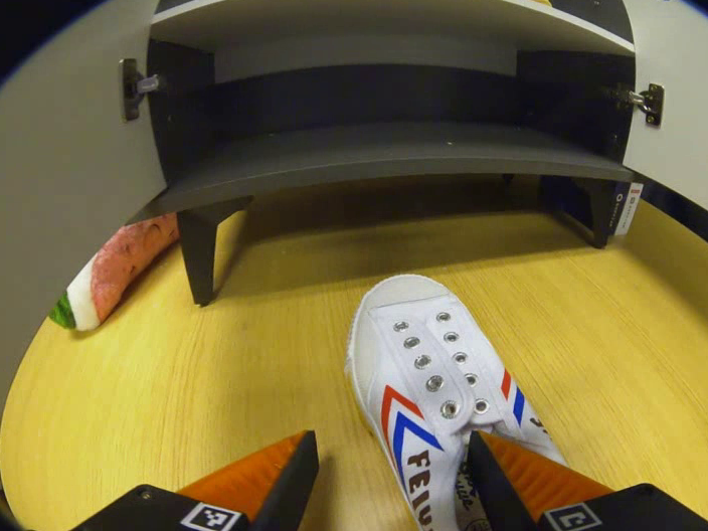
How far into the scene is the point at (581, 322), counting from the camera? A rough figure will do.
It's 0.22 m away.
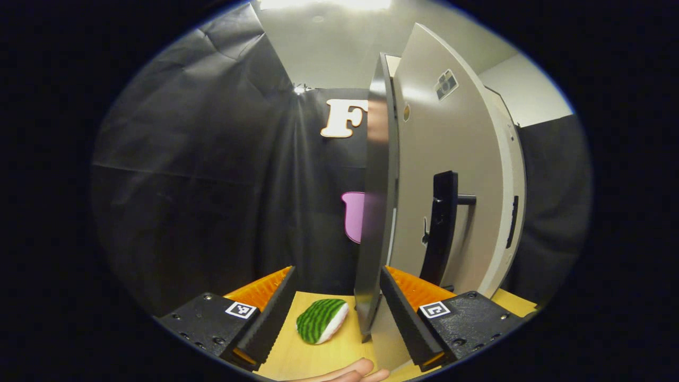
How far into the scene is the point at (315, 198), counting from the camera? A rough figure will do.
It's 0.84 m away.
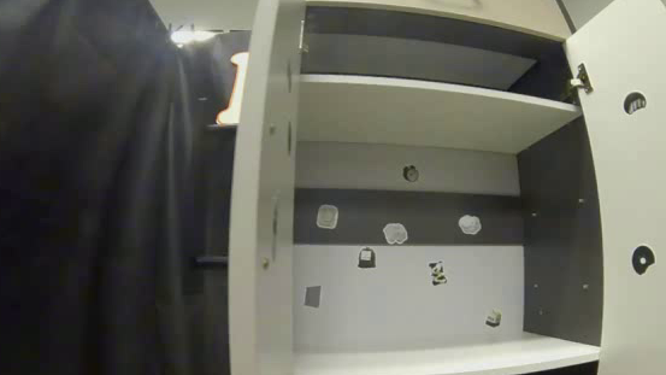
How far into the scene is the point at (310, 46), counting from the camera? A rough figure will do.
It's 0.70 m away.
